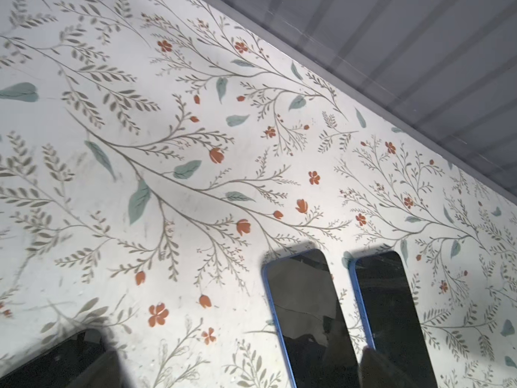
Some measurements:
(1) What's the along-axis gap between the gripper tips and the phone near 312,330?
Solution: 10.3 centimetres
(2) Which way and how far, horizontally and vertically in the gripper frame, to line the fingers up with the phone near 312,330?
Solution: 6.9 centimetres right, 10.4 centimetres down
